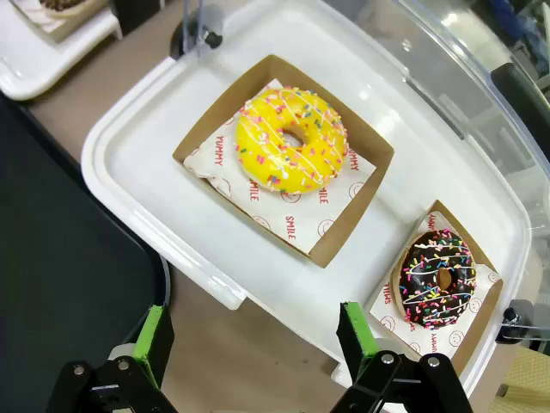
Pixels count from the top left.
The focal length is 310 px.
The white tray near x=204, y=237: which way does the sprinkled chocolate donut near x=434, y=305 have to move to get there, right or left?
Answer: left
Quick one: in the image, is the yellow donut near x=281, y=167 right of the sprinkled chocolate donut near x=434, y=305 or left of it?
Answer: left
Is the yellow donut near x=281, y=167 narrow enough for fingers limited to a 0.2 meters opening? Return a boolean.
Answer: true
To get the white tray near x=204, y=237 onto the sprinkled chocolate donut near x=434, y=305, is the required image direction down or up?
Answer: down
